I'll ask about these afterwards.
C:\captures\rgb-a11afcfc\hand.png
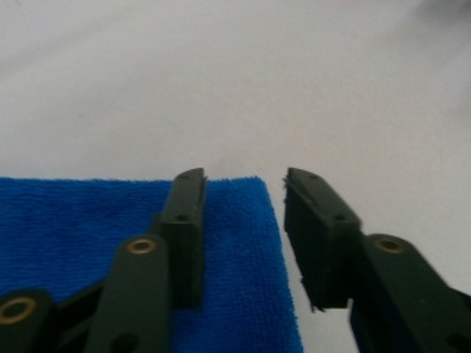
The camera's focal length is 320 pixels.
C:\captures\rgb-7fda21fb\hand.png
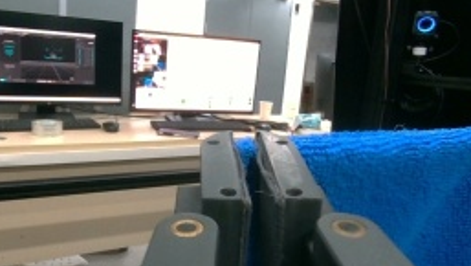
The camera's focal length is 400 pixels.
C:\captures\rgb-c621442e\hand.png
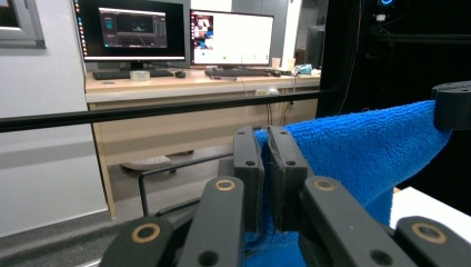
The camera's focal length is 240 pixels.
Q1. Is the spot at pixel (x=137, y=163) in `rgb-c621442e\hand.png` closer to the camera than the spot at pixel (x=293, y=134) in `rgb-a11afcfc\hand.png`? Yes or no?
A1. No.

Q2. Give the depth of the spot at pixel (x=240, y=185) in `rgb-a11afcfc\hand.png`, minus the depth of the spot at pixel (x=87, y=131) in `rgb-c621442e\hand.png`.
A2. -102.5 cm.

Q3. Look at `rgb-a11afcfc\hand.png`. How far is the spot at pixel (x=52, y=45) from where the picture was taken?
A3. Roughly 17.0 cm.

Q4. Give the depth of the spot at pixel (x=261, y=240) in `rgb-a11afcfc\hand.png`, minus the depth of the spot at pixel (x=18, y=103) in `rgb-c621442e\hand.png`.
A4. -85.9 cm.

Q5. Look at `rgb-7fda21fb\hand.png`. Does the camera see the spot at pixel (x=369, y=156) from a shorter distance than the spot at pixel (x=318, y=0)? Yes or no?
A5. Yes.

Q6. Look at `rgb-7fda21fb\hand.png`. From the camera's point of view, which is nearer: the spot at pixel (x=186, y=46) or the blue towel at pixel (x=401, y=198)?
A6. The blue towel at pixel (x=401, y=198).

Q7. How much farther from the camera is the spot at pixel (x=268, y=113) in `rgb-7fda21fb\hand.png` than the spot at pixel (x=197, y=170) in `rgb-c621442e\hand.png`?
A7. 30.5 cm.

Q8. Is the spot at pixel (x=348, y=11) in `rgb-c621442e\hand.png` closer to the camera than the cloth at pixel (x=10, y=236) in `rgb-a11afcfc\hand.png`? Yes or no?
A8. No.

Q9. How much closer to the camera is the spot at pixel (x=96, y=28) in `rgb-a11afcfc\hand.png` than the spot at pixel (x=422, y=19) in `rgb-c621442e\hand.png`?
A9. 101.7 cm.

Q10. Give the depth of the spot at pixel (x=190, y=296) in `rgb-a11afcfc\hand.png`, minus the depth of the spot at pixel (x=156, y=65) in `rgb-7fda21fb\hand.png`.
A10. -167.2 cm.

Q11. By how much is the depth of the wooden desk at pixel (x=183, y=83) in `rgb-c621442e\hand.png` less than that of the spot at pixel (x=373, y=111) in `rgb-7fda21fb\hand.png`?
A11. 21.3 cm.

